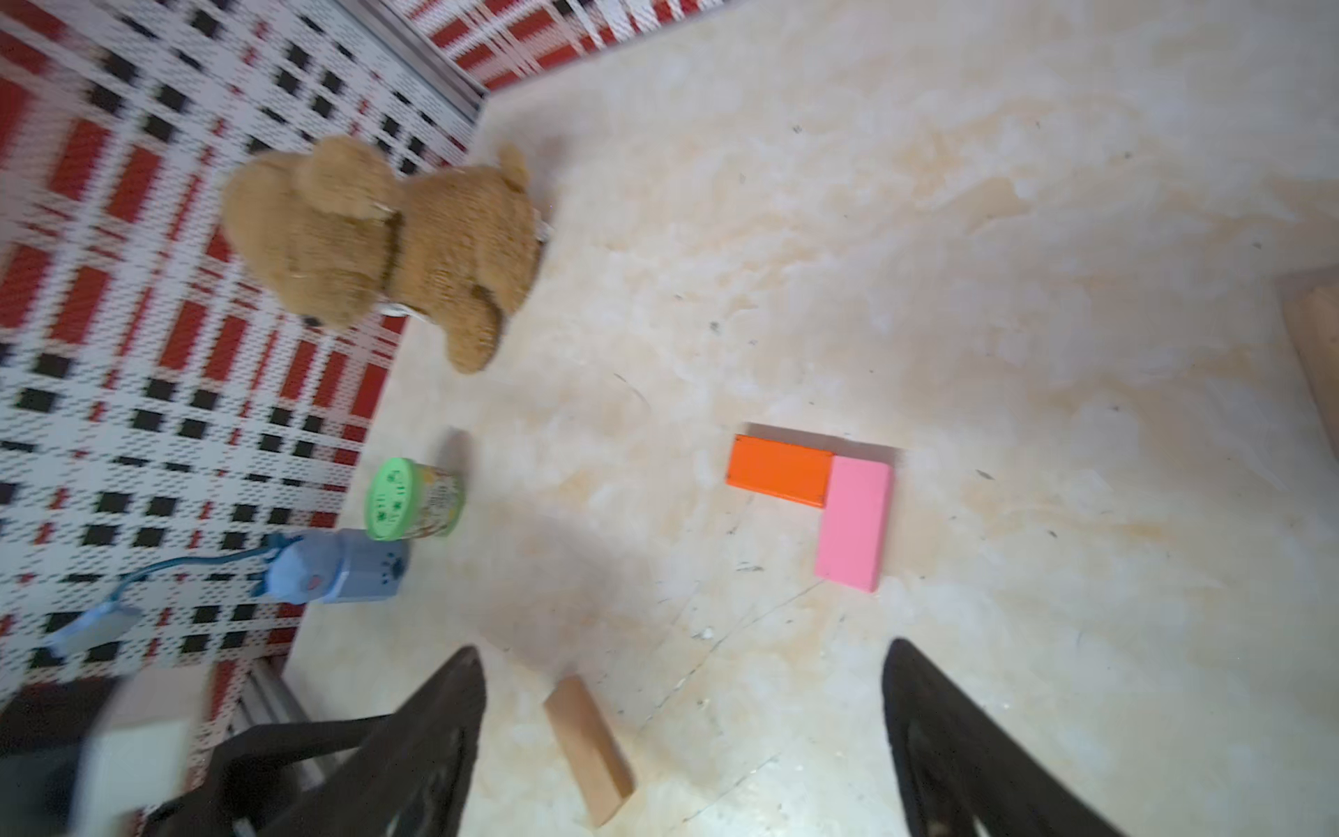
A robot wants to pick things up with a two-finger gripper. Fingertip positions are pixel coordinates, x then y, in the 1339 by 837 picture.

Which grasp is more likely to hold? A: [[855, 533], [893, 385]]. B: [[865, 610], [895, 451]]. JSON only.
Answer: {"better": "B", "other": "finger_hits_object"}

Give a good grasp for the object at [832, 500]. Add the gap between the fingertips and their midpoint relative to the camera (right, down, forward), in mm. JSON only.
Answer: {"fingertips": [[799, 525], [819, 432]], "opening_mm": 51, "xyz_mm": [78, 36, 269]}

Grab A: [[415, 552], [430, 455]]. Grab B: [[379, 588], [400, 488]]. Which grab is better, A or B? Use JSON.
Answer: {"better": "A", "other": "finger_hits_object"}

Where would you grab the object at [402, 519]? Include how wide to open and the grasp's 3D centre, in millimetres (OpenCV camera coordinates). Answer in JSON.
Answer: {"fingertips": [[408, 554], [431, 454]], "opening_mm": 86, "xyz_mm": [-235, 80, 435]}

